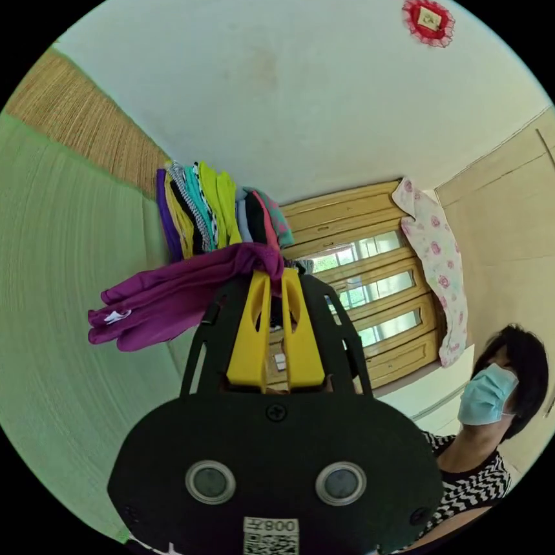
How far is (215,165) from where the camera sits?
0.94 m

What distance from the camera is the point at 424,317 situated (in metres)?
1.50

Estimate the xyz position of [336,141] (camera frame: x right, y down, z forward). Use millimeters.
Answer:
(381, -872, 944)

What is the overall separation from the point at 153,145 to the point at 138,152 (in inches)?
5.46

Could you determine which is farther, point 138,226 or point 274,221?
point 274,221

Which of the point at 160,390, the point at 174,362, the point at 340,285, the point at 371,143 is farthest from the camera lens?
the point at 340,285

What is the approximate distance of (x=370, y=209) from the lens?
1.56 m

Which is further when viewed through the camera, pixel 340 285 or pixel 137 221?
pixel 340 285

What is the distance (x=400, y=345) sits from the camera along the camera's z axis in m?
1.51

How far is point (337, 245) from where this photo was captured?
159.8cm

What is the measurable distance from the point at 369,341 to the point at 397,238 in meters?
1.04

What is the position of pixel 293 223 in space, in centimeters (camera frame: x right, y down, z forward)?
(15.2, -51.1, 166.6)

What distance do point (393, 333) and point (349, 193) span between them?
144.5 centimetres

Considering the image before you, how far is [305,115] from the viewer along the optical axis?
2.315 feet

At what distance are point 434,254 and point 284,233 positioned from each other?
1516 millimetres

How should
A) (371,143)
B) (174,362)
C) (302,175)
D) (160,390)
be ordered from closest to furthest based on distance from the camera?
(160,390)
(174,362)
(371,143)
(302,175)

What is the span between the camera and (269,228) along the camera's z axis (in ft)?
4.16

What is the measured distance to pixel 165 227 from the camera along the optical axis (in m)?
0.61

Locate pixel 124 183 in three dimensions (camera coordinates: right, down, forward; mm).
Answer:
(-522, -318, 436)

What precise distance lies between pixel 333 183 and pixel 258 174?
745 mm

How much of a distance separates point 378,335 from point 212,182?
1816 mm

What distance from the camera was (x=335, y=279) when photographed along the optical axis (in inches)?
63.96
